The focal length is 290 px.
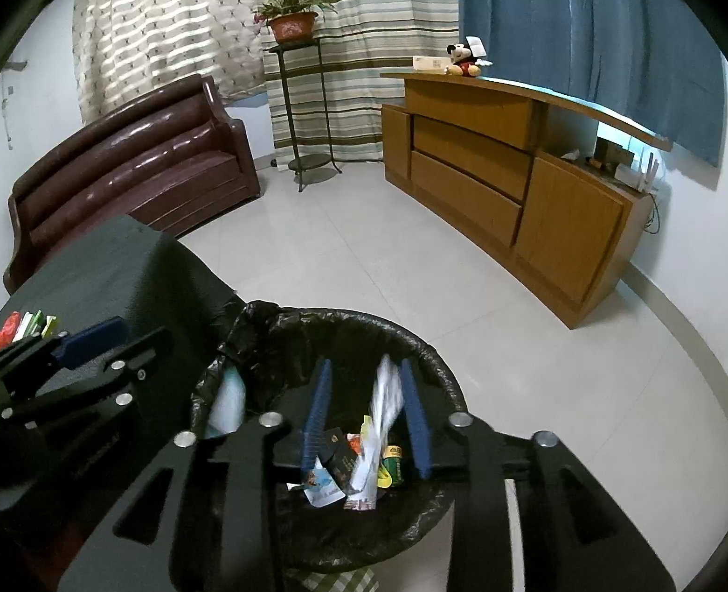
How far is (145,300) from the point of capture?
0.185 meters

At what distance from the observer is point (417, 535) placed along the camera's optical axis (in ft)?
0.434

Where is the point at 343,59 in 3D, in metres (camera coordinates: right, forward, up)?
(-0.129, 1.316, 1.433)

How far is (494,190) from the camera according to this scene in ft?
2.765

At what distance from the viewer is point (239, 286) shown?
1.050 m

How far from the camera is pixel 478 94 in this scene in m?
0.661

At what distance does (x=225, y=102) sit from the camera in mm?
1525

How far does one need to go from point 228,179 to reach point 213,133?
1.454 ft

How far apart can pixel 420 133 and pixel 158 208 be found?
1.374m

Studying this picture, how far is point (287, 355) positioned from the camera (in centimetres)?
27.3

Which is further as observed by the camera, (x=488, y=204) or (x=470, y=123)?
(x=488, y=204)

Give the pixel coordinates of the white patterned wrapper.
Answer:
[381,423]

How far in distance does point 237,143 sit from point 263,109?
0.608m

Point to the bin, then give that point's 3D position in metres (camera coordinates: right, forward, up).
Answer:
(348, 320), at (-0.015, 0.264, -0.022)

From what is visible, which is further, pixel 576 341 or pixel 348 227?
pixel 348 227

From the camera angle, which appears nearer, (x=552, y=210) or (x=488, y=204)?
(x=552, y=210)

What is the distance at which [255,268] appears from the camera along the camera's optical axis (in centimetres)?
111.6

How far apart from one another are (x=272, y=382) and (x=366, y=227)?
1050 mm

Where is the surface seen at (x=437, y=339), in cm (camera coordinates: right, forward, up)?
(20.9, 79.5, -12.2)
